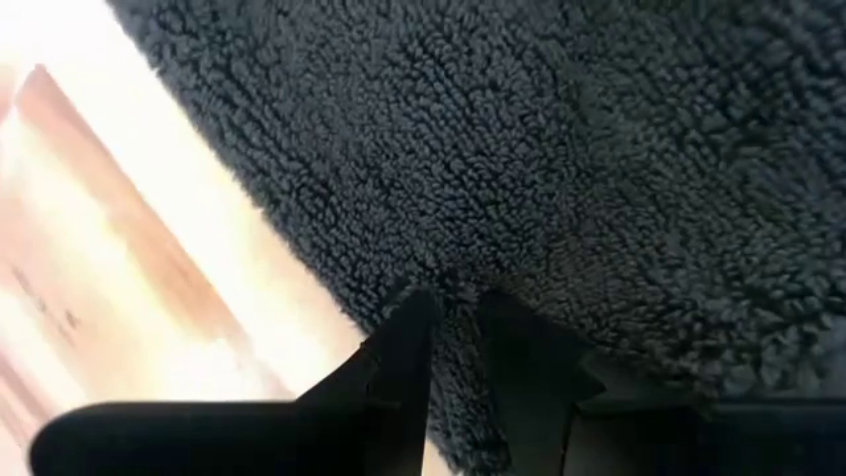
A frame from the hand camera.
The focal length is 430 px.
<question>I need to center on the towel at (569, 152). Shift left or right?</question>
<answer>It's right for the towel at (569, 152).</answer>
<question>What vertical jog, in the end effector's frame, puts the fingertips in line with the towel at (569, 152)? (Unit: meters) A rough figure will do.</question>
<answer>It's 0.04 meters up.</answer>
